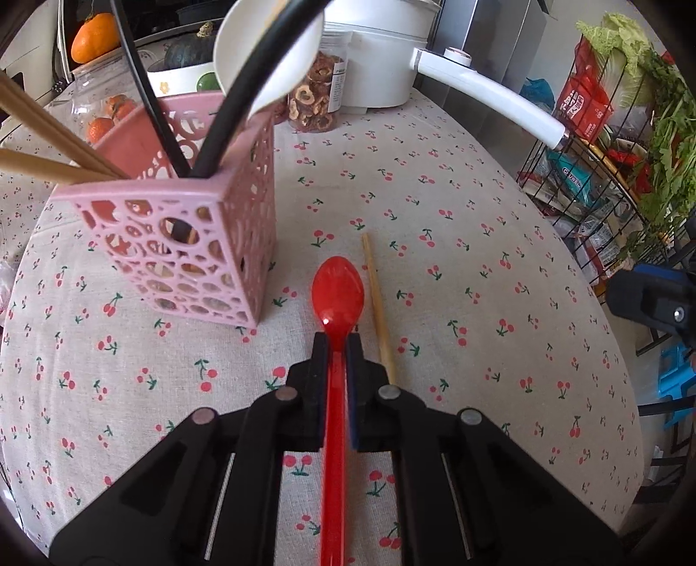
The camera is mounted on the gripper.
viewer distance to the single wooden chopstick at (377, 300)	15.6 cm.
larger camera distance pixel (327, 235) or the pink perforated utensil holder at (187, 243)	Pixel (327, 235).
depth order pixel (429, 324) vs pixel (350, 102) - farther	Pixel (350, 102).
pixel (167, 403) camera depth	10.8 cm.
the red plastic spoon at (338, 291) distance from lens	14.4 cm.
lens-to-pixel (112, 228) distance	7.1 cm.
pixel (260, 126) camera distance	7.6 cm.
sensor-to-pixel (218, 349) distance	13.0 cm.
